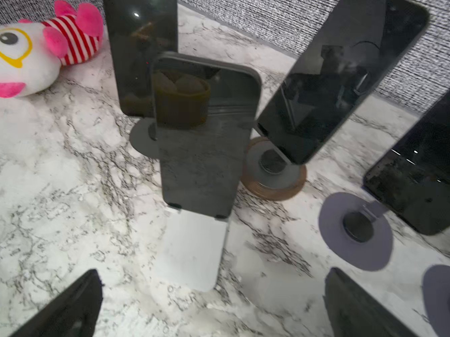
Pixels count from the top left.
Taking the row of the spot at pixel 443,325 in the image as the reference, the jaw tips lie above it.
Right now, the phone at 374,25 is 0.22 metres from the gripper tips.
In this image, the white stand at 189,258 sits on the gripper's left.
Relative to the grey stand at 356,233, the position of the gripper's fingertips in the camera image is lower.
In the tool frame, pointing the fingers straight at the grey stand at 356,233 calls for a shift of 0.17 metres to the right and 0.10 metres down.
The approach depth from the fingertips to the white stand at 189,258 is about 0.10 metres.
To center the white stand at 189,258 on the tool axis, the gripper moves 0.02 metres to the left and 0.11 metres down.
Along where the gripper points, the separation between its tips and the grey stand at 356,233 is 0.13 metres.
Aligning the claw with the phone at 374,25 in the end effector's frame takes 0.13 metres to the right and 0.09 metres up.
